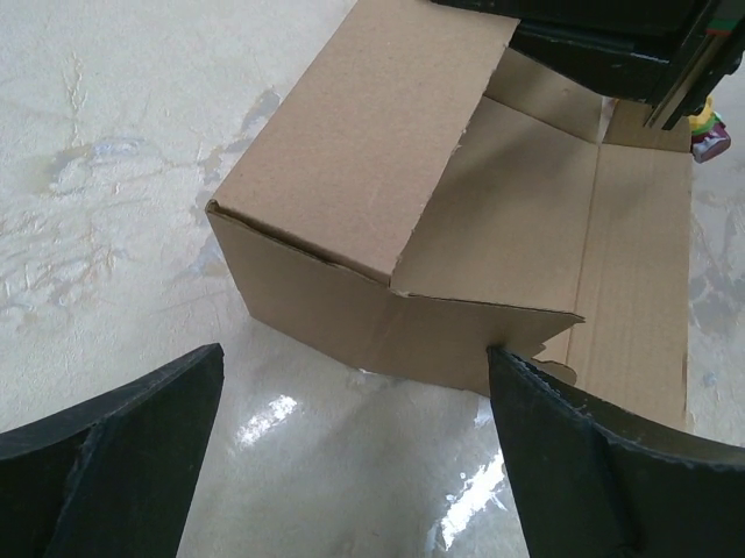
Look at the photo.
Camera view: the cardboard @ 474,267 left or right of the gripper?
From the hand's current position, the cardboard @ 474,267 is to the right.

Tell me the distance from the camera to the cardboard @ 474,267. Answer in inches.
The depth of the cardboard @ 474,267 is 8.8 inches.

